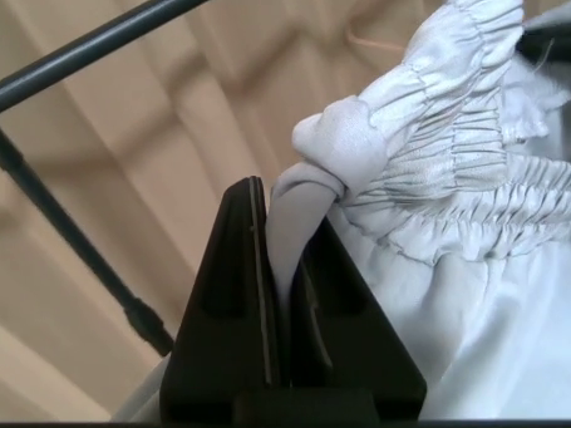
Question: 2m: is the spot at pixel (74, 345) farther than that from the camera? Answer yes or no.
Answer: No

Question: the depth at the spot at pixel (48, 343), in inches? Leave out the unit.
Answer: 25.7

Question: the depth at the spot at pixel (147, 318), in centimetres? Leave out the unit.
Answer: 50.5

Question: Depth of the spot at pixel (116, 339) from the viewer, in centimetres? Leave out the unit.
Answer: 74.8

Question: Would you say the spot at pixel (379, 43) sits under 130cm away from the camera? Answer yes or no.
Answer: Yes

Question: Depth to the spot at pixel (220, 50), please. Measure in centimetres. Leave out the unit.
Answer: 57.7

